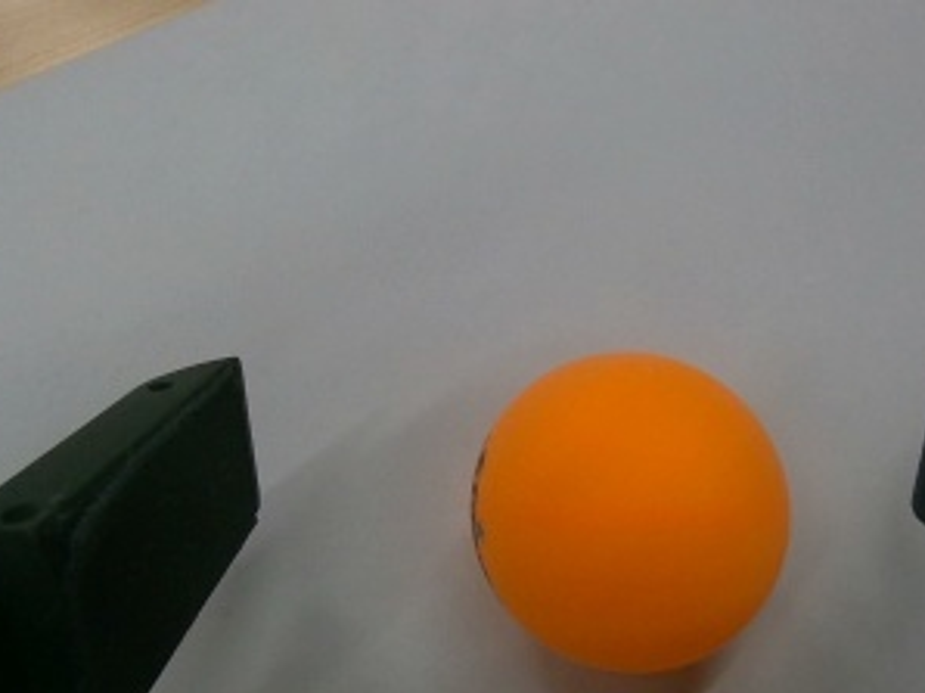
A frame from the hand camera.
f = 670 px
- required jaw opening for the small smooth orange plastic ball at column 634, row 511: 38mm
